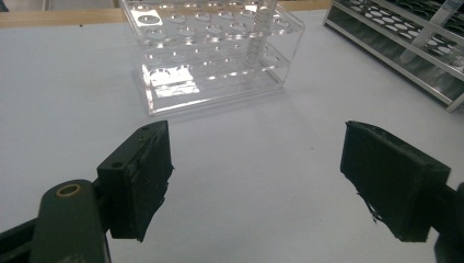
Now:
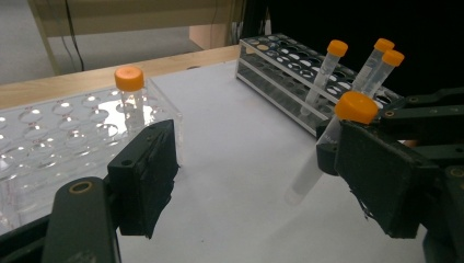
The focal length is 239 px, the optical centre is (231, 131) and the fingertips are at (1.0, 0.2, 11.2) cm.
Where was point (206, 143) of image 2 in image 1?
[303, 72]
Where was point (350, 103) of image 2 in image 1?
out of view
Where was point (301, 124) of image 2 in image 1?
[398, 69]
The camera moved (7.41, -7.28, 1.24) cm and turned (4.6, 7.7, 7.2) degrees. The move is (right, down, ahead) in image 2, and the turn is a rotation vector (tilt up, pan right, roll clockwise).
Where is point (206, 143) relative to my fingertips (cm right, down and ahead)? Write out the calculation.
Match in image 1: (303, 72)
Lens distortion: small
Corrected for the turn = (303, 72) rotated by (-4.6, -7.7, -7.2) degrees = (262, 87)
Disparity in x = 262 - 206 = 56 px
Pixels from centre = 262 - 231 = 31 px
Depth = (focal length * move right - pixels from centre * move ahead) / disparity = (239 * 7.41 - 31 * 1.24) / 56 = (1770.99 - 38.44) / 56 = 1732.55 / 56 = 30.9 cm
Right of the camera = (x - centre x) * depth / focal length = (206 - 231) * 30.9 / 239 = -3.2 cm
Down from the camera = (y - centre y) * depth / focal length = (143 - 131) * 30.9 / 239 = 1.6 cm
From the fingertips = (right, down, depth) - fingertips = (-3.2, 1.6, 30.9) - (1.0, 0.2, 11.2) = (-4.2, 1.4, 19.7) cm
If I closed now, would that point be between the fingertips? no
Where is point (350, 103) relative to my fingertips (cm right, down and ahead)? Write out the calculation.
Match in image 1: out of view, so can't triangulate
Estimated depth: about 13.1 cm
Right of the camera = (x - centre x) * depth / focal length = (350 - 231) * 13.1 / 239 = 6.5 cm
Down from the camera = (y - centre y) * depth / focal length = (103 - 131) * 13.1 / 239 = -1.5 cm
From the fingertips = (right, down, depth) - fingertips = (6.5, -1.5, 13.1) - (1.0, 0.2, 11.2) = (5.5, -1.7, 1.9) cm
If I closed now, would that point be between the fingertips? no
